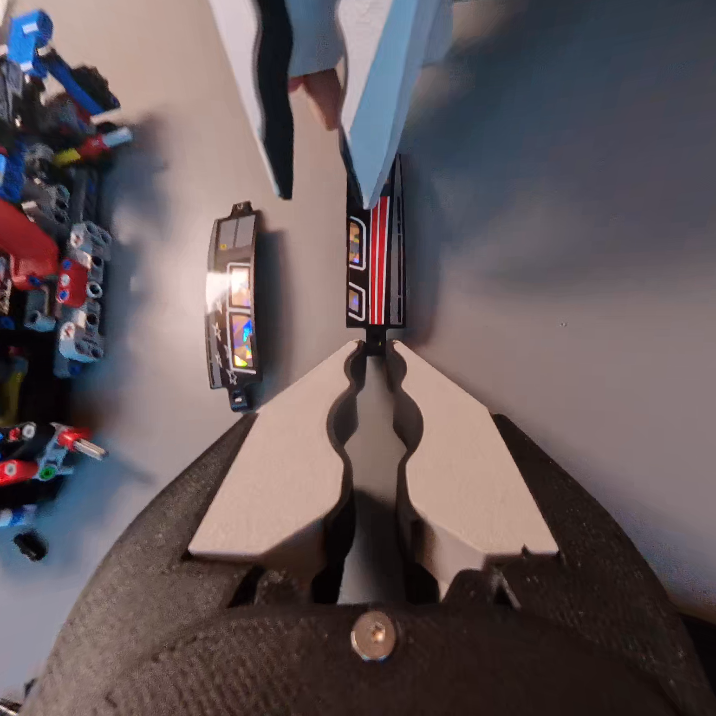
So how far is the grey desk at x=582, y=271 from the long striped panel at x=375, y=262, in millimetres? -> roughly 81 millimetres
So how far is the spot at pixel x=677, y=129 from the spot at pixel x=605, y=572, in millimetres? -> roughly 180 millimetres
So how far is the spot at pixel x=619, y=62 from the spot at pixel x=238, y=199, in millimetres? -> roughly 185 millimetres
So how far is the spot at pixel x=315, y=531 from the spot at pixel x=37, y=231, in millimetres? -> roughly 202 millimetres
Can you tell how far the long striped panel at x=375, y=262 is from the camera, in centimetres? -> roughly 15.1 centimetres
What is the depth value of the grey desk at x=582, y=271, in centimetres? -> roughly 14.4 centimetres
